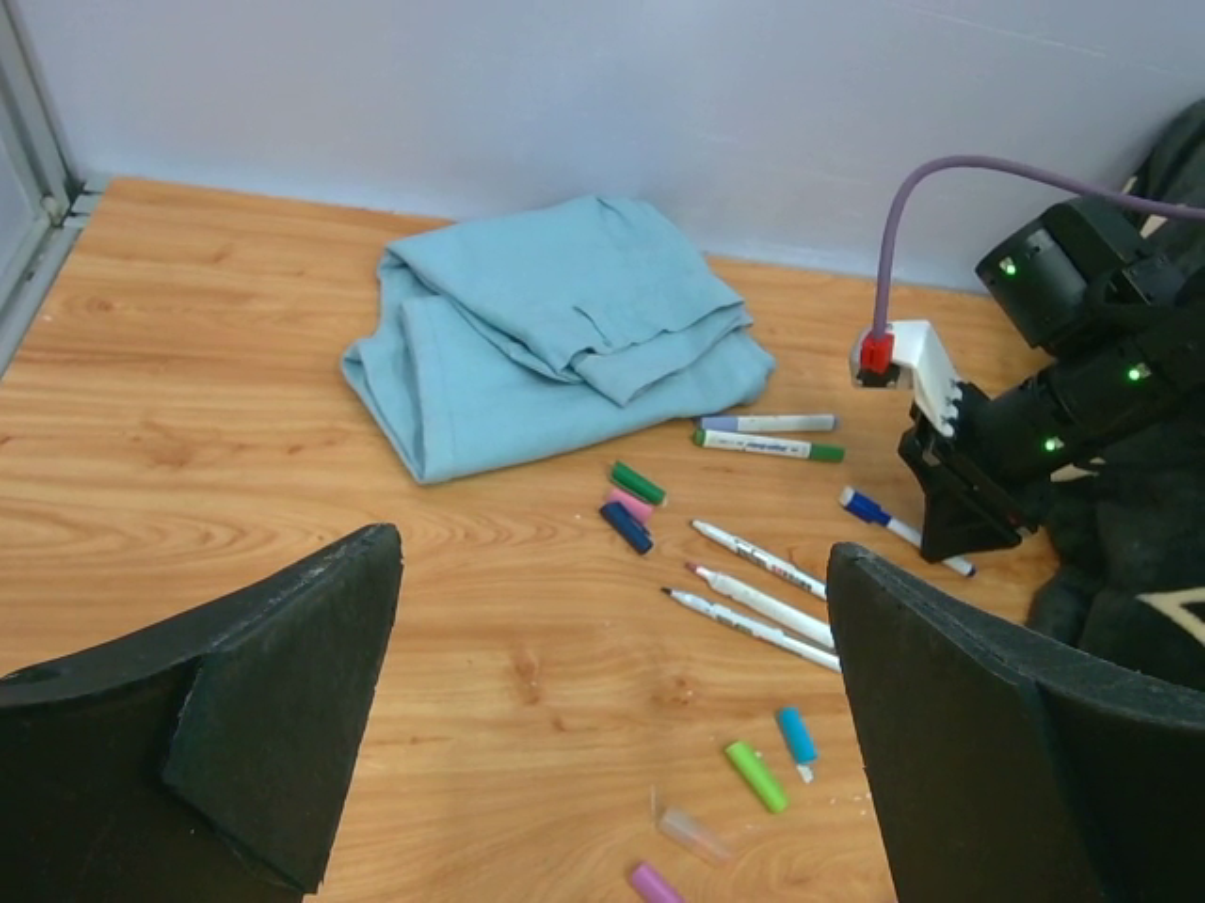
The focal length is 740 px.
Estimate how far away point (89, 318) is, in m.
0.50
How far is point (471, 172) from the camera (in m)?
0.64
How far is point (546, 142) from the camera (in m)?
0.63
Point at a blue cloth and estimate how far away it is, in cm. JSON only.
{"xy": [554, 330], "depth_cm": 53.6}
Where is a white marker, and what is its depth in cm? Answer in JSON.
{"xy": [697, 602], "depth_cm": 46.5}
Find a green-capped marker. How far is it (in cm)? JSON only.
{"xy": [742, 757], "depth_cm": 40.7}
